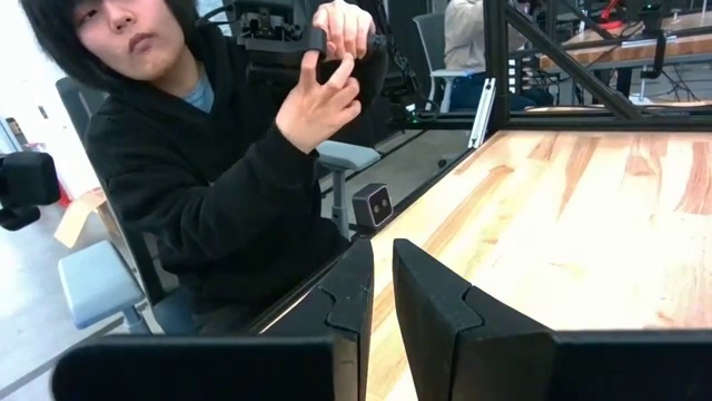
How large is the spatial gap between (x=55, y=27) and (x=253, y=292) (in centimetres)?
43.2

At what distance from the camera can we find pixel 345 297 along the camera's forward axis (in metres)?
0.069

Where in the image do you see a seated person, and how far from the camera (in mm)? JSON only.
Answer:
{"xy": [223, 189], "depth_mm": 471}

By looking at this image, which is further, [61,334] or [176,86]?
[61,334]

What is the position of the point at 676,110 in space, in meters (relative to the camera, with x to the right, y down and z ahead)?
(0.556, -0.151, 0.615)

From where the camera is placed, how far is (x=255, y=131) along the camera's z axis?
60.0 cm

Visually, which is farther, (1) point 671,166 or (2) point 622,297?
(1) point 671,166

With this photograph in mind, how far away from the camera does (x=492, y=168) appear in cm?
58.8

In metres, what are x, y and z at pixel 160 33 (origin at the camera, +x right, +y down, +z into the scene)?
(-0.258, -0.220, 0.479)

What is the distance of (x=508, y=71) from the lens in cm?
71.8

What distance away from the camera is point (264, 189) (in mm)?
459

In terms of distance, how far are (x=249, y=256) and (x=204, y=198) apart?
123 millimetres

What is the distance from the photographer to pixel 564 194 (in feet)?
1.537

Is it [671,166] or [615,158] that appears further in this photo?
[615,158]

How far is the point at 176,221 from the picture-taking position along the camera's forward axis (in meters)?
0.502

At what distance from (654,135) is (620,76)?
4.032ft

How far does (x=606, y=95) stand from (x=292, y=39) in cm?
56.3

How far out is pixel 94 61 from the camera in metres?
0.474
